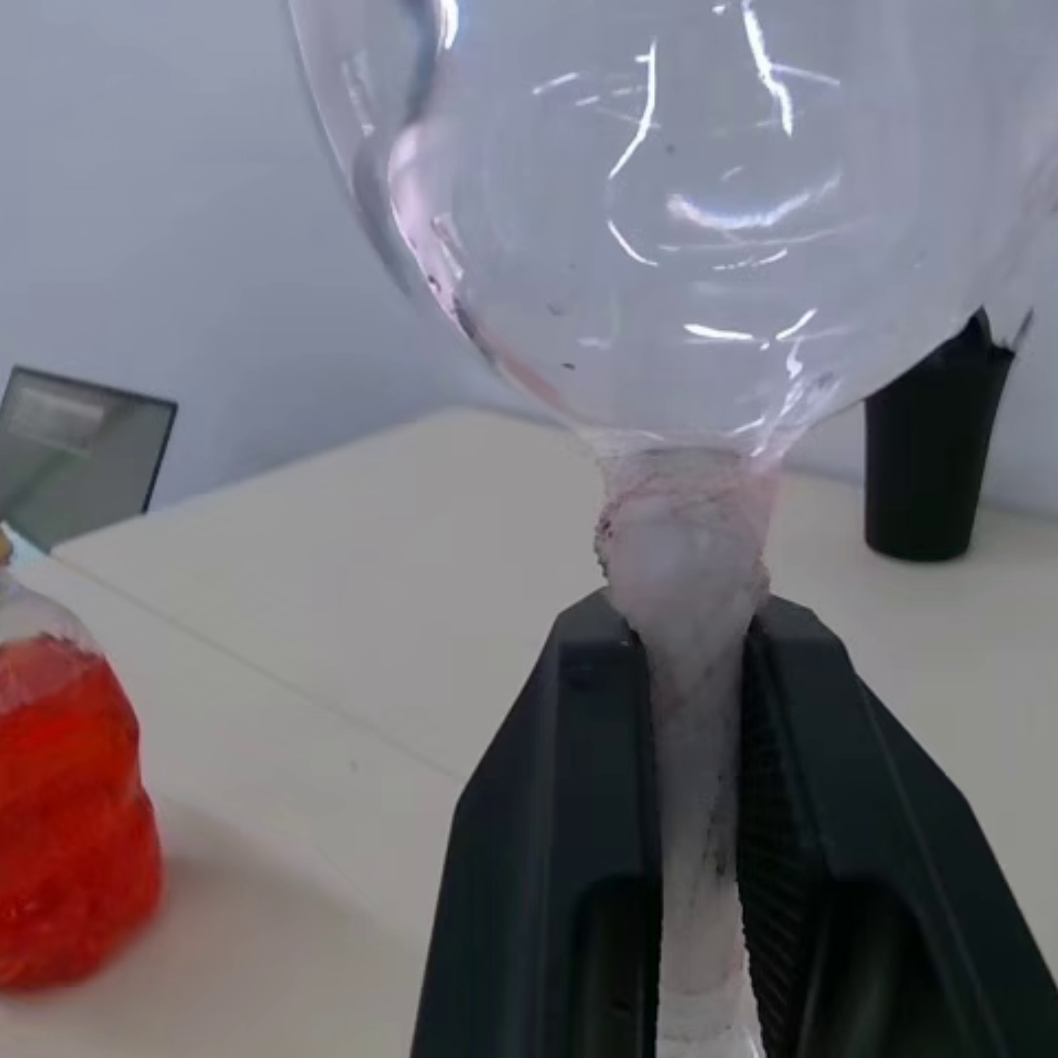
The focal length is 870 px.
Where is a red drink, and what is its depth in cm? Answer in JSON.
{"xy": [5, 821], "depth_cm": 25.4}
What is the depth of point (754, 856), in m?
0.075
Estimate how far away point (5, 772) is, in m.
0.251
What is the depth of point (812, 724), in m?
0.069
